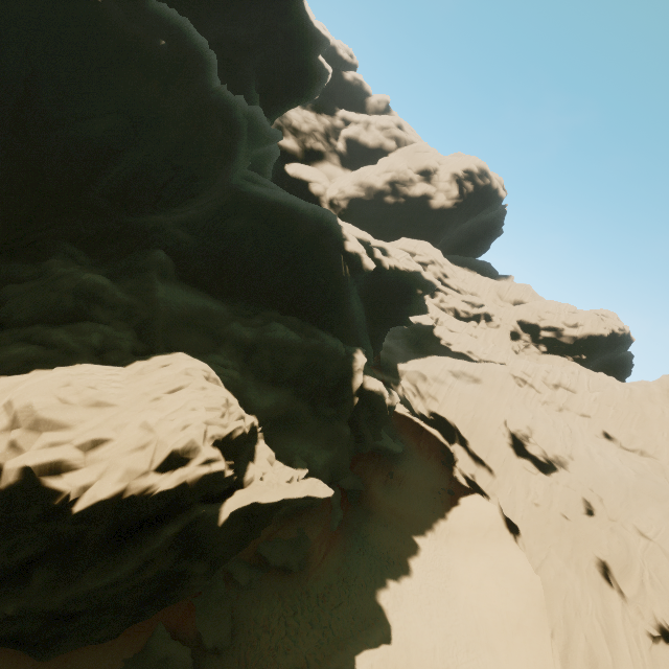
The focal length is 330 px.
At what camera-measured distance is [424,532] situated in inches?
1211

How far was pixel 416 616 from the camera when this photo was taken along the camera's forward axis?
22.0 metres

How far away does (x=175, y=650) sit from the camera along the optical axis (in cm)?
1398

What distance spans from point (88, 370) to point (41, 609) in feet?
22.7

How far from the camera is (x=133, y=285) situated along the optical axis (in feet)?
59.5

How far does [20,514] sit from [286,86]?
56.4 metres

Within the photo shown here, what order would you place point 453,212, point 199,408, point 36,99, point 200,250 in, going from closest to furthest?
point 199,408, point 36,99, point 200,250, point 453,212

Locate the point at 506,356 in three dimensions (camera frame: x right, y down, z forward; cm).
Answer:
(2562, 335, 4984)

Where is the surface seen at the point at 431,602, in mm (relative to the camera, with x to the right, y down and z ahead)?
(6834, 18949, 23641)

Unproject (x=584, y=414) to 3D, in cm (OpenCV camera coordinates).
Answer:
(2942, 940, 3931)

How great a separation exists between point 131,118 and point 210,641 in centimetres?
2730

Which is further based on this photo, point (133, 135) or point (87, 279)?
point (133, 135)

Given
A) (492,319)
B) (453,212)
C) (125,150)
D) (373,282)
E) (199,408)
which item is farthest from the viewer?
(453,212)

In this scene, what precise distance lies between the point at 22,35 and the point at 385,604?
35587 millimetres

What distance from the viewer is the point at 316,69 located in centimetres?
4909

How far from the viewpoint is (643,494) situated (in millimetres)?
27438

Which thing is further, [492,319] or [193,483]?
[492,319]

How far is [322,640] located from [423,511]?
57.4ft

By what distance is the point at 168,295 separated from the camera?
18891 mm

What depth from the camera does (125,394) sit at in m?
11.4

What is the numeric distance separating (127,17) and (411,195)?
70987mm

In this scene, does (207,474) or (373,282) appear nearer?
(207,474)

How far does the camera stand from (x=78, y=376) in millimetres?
10758
